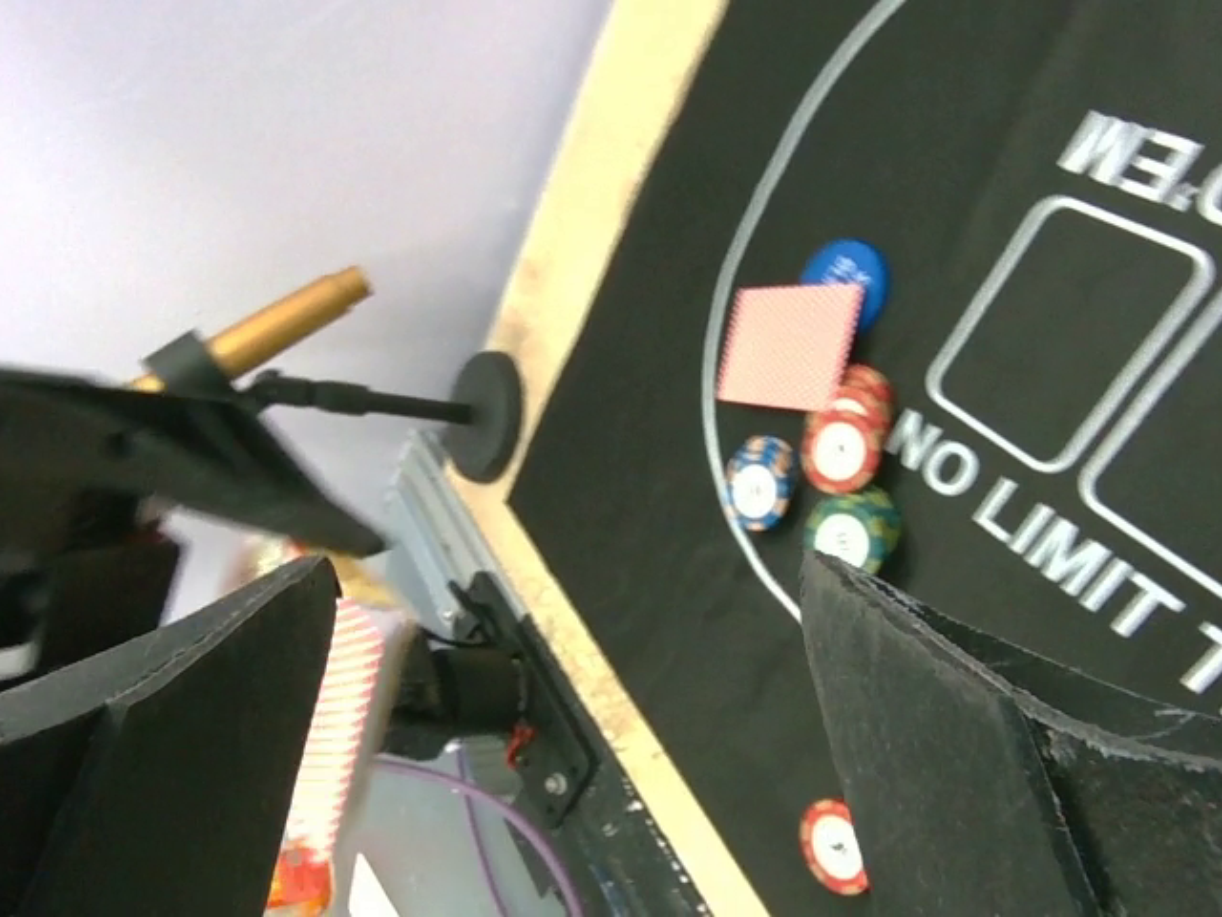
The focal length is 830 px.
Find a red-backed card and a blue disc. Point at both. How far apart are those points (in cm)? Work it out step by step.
Red-backed card: pixel (793, 323), depth ≈ 42.6 cm
Blue disc: pixel (848, 262), depth ≈ 40.5 cm
Offset in the image plane ≈ 3.4 cm
Depth offset = 42.6 - 40.5 = 2.1 cm
Distance = √(offset in the image plane² + depth offset²) = √(3.4² + 2.1²) = 4.0 cm
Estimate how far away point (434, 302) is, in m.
0.737
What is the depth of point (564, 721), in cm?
55.6
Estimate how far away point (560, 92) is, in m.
0.673
